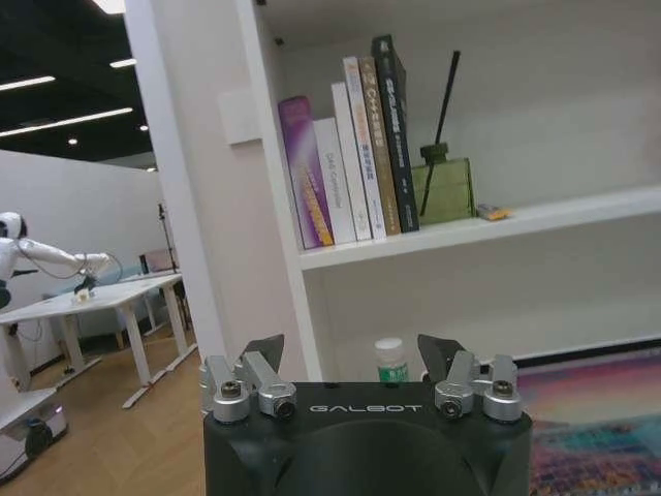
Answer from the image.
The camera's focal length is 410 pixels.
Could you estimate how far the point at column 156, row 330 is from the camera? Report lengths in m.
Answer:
4.584 m
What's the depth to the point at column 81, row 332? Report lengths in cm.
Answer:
409.3 cm
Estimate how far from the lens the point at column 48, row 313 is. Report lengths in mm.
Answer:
2764 mm
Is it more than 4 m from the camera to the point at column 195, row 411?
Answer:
Nope
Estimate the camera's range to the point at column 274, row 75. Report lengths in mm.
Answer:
558 mm
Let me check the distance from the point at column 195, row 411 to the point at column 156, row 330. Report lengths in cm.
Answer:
236.8 cm
